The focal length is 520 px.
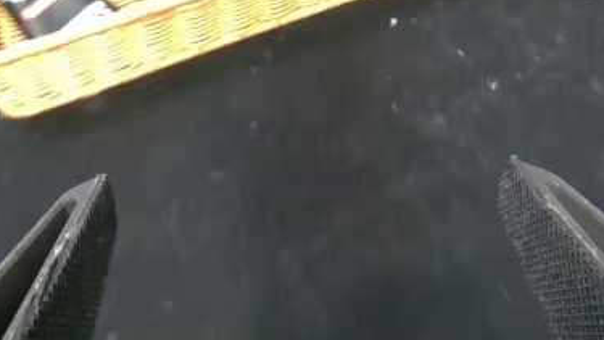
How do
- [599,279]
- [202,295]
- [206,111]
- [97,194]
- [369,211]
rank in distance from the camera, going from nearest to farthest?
[599,279] → [97,194] → [202,295] → [369,211] → [206,111]

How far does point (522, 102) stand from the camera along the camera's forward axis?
0.397m

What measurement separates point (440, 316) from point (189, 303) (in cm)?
16.2

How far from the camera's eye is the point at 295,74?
403 millimetres

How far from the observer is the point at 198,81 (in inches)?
15.70

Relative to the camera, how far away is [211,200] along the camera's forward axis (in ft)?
1.185

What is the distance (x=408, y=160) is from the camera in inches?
14.84

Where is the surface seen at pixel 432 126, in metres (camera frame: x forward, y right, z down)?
(0.388, 0.094, -0.031)

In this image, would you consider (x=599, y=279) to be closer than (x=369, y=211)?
Yes

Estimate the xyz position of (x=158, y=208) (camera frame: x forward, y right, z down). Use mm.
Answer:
(358, -101, 27)

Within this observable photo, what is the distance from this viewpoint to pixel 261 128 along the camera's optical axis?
38.5 cm

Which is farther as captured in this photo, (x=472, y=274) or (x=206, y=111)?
(x=206, y=111)

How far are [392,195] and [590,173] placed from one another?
0.139m

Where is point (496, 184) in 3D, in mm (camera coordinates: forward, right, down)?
(371, 135, 11)

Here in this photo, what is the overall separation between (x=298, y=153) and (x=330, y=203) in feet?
0.144

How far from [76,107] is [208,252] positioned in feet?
0.512

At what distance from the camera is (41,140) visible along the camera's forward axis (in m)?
0.377

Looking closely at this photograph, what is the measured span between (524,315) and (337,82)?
206 mm

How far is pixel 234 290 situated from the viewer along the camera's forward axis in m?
0.337

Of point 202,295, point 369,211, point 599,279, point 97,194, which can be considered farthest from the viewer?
point 369,211

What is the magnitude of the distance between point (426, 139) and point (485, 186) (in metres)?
0.052

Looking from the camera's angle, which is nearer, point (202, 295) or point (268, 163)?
point (202, 295)

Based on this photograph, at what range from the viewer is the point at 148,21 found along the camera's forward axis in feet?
1.151
